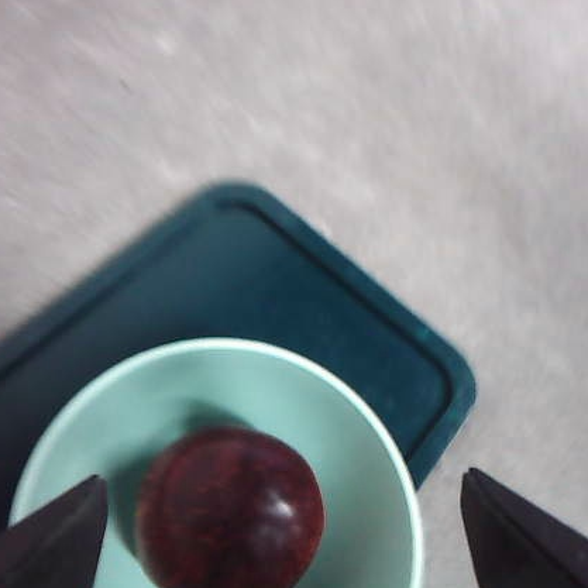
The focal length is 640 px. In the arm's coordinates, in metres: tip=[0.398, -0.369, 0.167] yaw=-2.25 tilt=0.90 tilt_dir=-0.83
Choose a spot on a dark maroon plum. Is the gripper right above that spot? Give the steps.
Dark maroon plum: pixel (231, 518)
Where the gripper would land: (242, 569)
Gap right in the picture ≈ -0.004 m
Gap up in the picture ≈ 0.013 m
Picture right, in the arm's axes = (cos(yaw), sin(yaw)) = (cos(-2.25), sin(-2.25)) = (-0.628, -0.778)
Picture up, in the arm's axes = (-sin(yaw), cos(yaw)) = (0.778, -0.628)
Move = gap right × picture right + gap up × picture up = -0.004 × (-0.628, -0.778) + 0.013 × (0.778, -0.628) = (0.013, -0.005) m
Goal = tip + move = (0.398, -0.369) + (0.013, -0.005) = (0.411, -0.374) m
Distance to move = √(0.013² + (-0.005)²) = 0.014 m
Lined up (within 0.02 m)? 0.014 < 0.02, so yes
